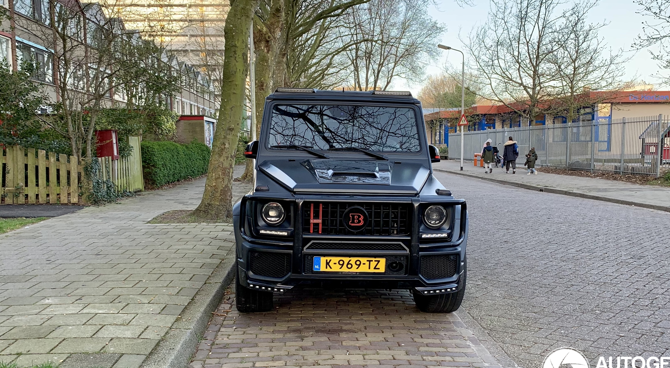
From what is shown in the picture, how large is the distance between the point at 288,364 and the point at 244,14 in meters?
7.47

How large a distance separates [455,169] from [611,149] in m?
11.0

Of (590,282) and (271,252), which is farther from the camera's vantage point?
(590,282)

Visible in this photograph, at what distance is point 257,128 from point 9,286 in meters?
14.3

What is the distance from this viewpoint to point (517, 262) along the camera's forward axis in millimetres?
7023

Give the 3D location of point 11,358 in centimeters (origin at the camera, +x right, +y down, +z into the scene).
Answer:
(-203, 110, 346)

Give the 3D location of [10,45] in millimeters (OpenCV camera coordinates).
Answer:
(-13648, -5817, 23235)

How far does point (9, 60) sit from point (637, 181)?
2501 centimetres

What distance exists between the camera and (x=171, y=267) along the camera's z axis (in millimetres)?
6096

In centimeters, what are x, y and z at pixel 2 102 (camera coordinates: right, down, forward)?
(-734, -180, 1220)

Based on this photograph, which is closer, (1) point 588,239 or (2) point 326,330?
(2) point 326,330

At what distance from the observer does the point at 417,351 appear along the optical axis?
4.04 meters

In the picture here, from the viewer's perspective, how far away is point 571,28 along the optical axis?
97.9ft

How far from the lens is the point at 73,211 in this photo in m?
10.9

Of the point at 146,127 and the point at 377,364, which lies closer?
the point at 377,364

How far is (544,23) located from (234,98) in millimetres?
26820

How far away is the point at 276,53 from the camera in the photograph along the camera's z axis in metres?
19.4

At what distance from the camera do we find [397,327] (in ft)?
15.0

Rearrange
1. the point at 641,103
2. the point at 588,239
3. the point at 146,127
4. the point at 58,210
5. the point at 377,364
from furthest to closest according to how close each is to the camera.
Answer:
1. the point at 641,103
2. the point at 146,127
3. the point at 58,210
4. the point at 588,239
5. the point at 377,364

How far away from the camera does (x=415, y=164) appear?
528 centimetres

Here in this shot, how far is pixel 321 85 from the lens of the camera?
44961 mm

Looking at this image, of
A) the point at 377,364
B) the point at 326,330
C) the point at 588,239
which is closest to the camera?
the point at 377,364

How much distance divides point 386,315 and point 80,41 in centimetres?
1042
